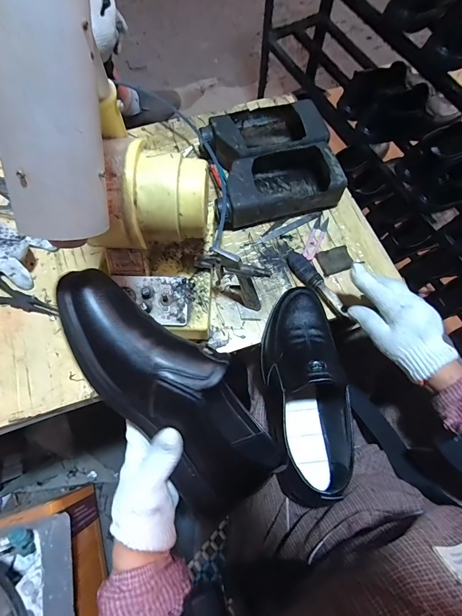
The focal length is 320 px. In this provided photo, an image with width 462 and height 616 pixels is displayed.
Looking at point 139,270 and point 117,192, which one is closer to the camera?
point 117,192

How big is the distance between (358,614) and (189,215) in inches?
14.19

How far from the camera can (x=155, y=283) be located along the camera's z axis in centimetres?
43.4

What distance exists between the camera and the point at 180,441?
0.29m

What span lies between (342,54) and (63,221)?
1.19 m

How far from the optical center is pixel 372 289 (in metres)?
0.41

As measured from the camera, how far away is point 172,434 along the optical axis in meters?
0.29

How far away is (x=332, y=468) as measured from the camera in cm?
40.2

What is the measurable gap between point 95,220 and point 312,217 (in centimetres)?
42.9

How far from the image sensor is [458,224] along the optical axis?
77.4cm

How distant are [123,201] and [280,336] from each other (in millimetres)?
262

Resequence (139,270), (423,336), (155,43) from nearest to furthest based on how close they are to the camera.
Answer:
(423,336) < (139,270) < (155,43)

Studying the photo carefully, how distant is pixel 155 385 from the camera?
0.29m

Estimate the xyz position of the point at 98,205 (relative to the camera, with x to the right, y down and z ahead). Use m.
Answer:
(-0.099, -0.077, 0.237)

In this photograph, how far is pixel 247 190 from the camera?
0.53 meters

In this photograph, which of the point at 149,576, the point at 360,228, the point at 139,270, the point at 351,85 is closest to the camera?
the point at 149,576

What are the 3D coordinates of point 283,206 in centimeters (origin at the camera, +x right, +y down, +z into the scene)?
(8.9, -17.2, 53.7)

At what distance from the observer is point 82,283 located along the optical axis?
29.2 cm

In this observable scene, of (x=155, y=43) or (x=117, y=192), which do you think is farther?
(x=155, y=43)

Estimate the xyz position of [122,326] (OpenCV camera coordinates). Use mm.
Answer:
(-100, 17, 291)

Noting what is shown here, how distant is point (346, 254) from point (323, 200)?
0.340 ft

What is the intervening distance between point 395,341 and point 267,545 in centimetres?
29.2

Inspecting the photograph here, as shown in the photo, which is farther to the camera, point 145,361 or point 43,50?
point 145,361
